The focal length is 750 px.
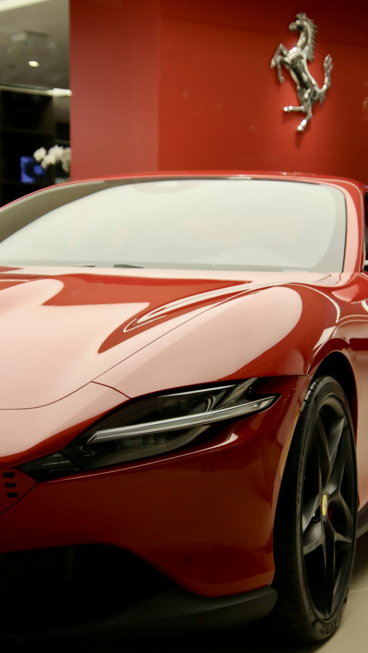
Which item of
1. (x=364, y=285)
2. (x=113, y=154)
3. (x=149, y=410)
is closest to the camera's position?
(x=149, y=410)

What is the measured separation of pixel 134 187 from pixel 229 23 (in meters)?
5.21

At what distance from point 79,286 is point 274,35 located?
21.1 ft

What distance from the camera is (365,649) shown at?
5.05ft

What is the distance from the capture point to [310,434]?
141cm

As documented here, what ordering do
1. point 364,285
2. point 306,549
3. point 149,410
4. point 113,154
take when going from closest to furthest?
point 149,410, point 306,549, point 364,285, point 113,154

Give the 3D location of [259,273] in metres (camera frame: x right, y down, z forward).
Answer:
(0.19, -0.13, 1.85)

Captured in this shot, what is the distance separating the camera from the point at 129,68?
6768 mm

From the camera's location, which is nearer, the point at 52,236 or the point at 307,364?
the point at 307,364

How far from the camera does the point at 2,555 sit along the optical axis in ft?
3.64

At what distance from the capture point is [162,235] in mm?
2166

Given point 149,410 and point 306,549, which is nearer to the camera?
point 149,410

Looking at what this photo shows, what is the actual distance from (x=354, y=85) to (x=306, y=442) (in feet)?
24.5

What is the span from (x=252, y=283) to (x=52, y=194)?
45.7 inches

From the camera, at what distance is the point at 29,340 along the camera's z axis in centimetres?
136

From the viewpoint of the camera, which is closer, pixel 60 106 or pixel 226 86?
pixel 226 86

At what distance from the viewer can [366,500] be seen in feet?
6.25

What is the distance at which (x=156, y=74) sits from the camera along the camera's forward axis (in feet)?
21.6

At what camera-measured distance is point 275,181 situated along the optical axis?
93.2 inches

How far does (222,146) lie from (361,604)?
18.8ft

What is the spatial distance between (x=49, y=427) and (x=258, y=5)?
273 inches

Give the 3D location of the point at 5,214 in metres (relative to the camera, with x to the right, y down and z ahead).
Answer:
(-0.60, -0.38, 2.52)

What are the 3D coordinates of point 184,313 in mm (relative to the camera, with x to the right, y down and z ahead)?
(1, -24, 1373)
